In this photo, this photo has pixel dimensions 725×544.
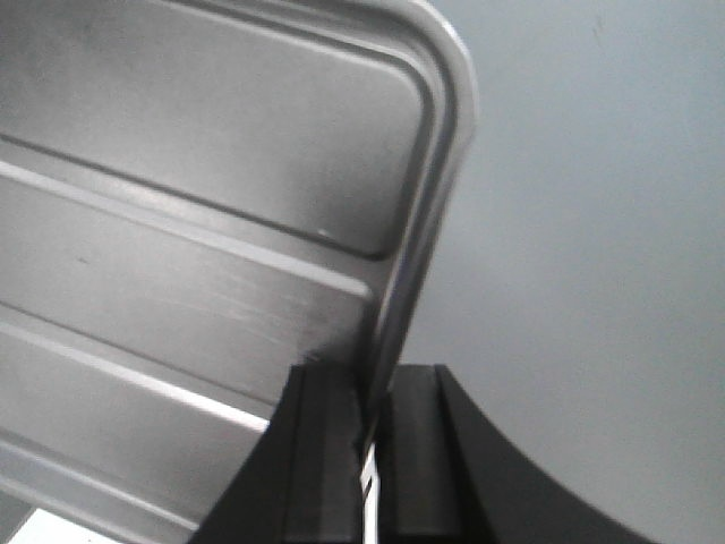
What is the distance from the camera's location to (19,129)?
0.373 ft

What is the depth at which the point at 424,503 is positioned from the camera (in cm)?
7.8

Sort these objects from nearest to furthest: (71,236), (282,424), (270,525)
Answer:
(270,525) < (282,424) < (71,236)

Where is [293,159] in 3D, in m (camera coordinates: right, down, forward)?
(-0.012, -0.017, 0.101)

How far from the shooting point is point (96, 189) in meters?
0.113

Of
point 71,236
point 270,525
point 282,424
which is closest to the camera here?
point 270,525

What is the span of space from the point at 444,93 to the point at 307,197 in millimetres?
30

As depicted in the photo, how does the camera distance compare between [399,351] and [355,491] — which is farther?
[399,351]

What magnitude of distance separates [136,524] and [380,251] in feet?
0.318

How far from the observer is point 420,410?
0.313 ft

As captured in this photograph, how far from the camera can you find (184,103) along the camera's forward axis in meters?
0.103

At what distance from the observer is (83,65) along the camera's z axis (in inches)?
4.16

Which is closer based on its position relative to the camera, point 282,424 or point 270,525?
point 270,525

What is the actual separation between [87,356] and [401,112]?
0.091 m

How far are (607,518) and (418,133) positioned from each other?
0.061 metres

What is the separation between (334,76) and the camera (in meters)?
0.094

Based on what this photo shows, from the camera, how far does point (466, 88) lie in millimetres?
89

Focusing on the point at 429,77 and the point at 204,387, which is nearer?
the point at 429,77

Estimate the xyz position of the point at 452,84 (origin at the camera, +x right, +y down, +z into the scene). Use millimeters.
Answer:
(14, -27, 89)

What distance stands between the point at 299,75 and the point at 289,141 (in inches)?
0.45

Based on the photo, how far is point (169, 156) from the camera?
10.7 cm

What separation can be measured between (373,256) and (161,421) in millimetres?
68

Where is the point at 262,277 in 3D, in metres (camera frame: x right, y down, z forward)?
(-0.019, 0.004, 0.109)
